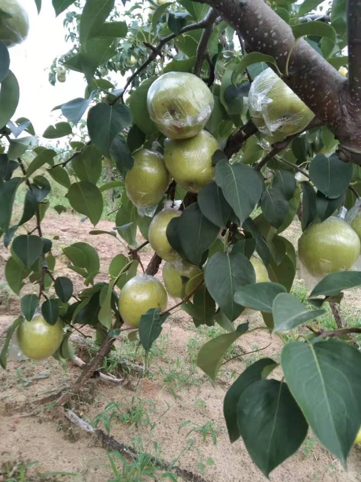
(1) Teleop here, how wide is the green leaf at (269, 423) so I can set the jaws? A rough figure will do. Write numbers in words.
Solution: eighty-two millimetres
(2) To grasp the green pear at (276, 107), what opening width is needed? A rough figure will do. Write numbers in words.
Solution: ninety millimetres
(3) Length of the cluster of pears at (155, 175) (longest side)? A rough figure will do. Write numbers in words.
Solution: three hundred fifty-two millimetres
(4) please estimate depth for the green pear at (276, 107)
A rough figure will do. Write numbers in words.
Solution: seven hundred six millimetres
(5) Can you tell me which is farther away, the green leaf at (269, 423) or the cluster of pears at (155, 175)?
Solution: the cluster of pears
